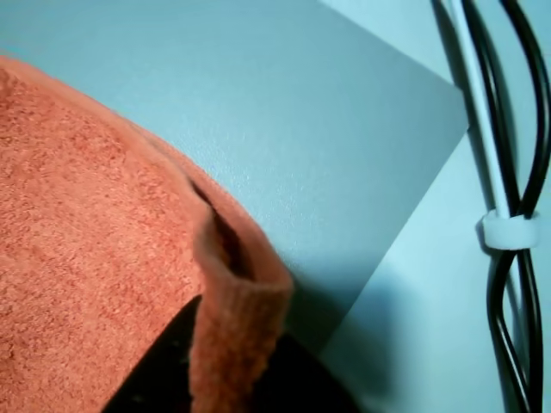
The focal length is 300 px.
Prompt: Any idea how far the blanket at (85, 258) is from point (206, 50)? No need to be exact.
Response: roughly 9cm

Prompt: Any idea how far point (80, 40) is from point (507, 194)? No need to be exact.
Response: roughly 17cm

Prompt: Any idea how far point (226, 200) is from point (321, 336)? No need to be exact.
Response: roughly 6cm

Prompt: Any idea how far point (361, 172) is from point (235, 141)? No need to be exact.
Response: roughly 5cm

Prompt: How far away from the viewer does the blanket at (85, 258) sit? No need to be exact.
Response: roughly 11cm

